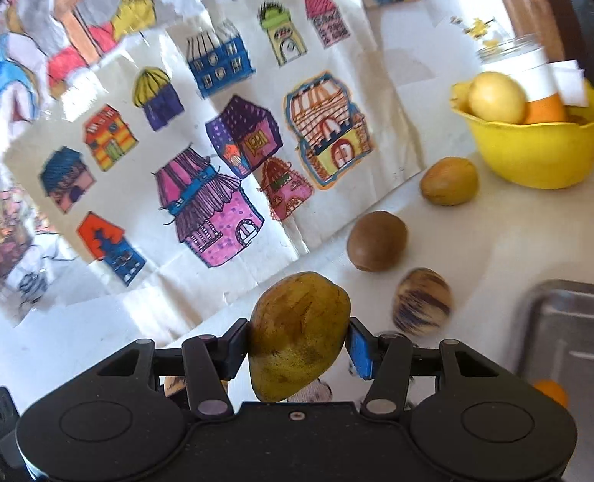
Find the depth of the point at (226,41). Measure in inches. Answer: 8.0 inches
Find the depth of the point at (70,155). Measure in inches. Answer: 7.1 inches
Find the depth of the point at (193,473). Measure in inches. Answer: 1.4 inches
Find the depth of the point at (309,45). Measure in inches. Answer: 9.0 inches
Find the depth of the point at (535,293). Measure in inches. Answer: 6.3 inches
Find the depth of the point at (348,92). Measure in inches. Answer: 10.3 inches
